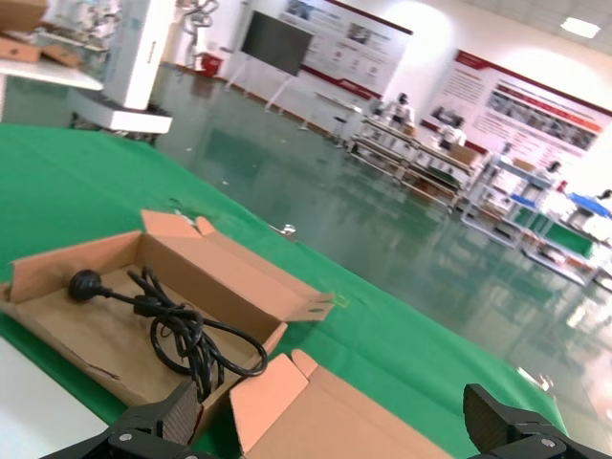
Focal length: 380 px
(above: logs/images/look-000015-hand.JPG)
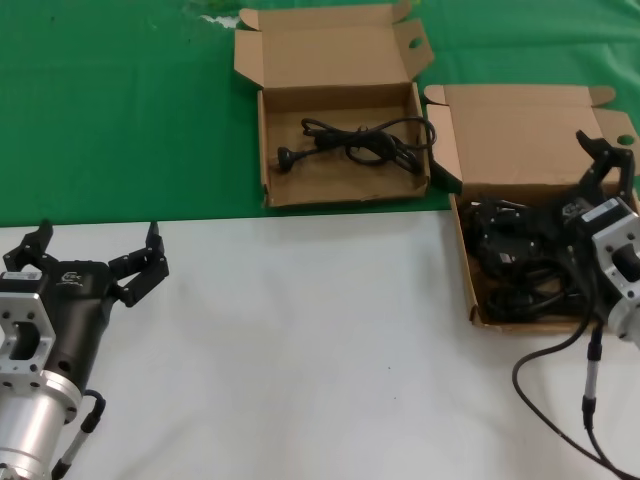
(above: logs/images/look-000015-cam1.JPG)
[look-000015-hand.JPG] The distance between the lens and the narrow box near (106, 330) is 0.40 meters.
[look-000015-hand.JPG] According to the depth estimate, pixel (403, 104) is 6.47 meters from the camera.
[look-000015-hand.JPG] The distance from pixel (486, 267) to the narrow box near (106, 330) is 5.03 meters.
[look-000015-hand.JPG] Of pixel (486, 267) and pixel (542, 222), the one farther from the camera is pixel (542, 222).
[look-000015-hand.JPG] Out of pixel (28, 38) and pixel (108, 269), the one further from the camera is pixel (28, 38).
